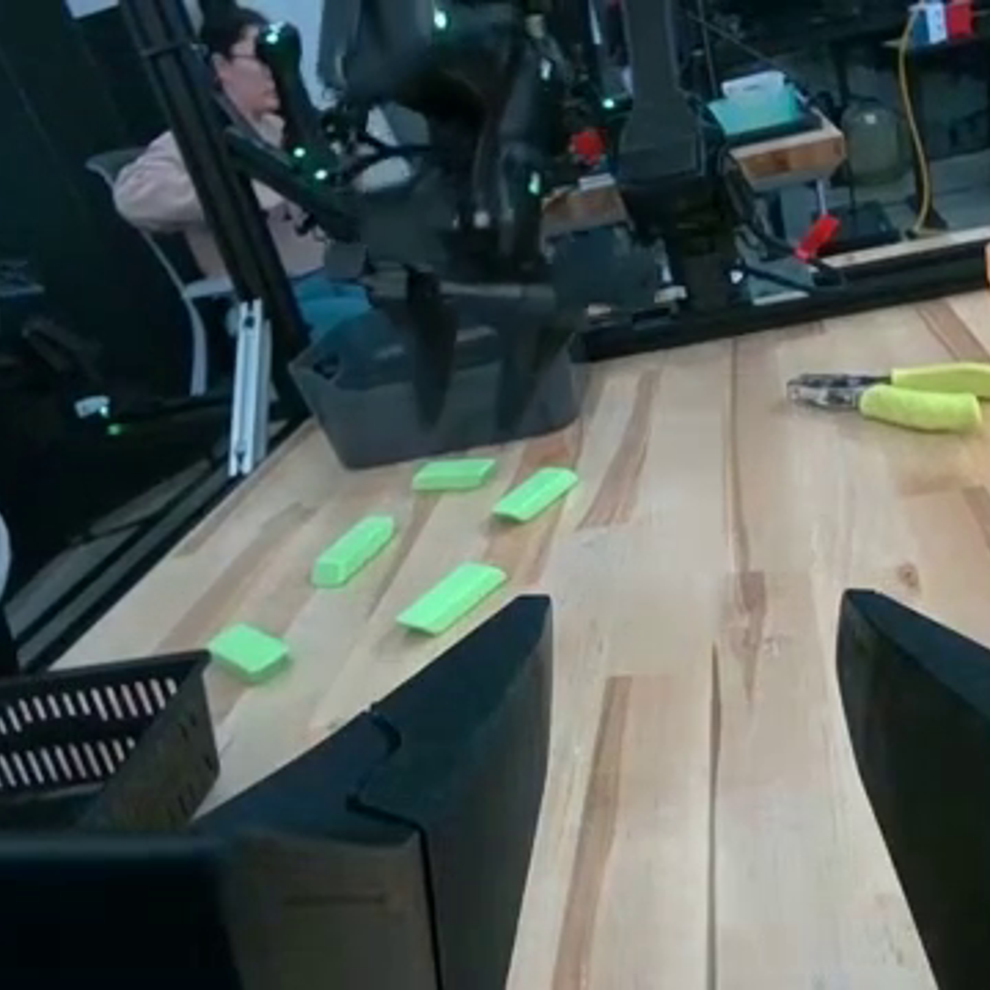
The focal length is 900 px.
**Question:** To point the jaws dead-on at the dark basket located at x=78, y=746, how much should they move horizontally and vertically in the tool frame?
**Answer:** left 23.8 centimeters and down 16.9 centimeters

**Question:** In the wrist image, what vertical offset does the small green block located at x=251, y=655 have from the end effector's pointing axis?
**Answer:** down 16.5 centimeters

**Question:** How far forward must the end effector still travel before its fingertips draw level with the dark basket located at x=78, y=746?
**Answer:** roughly 21.1 centimeters

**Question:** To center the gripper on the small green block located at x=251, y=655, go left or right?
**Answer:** left

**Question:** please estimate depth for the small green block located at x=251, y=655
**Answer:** roughly 42.8 centimeters

